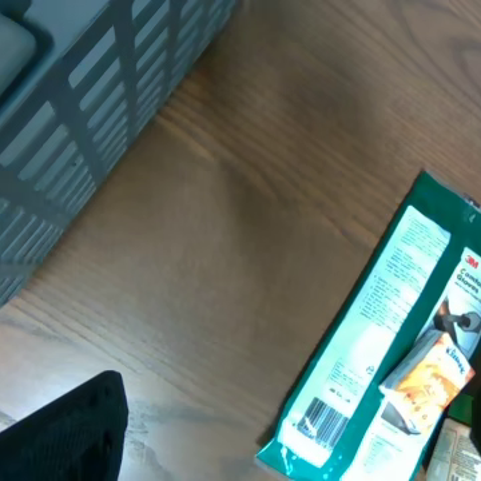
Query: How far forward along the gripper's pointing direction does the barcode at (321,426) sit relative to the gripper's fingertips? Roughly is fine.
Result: The barcode at (321,426): 18 cm.
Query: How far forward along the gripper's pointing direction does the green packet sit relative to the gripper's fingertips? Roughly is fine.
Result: The green packet: 29 cm.
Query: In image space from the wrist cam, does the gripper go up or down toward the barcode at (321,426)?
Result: Move the hand down.
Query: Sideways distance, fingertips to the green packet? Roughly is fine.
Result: Something like 14 cm to the right.
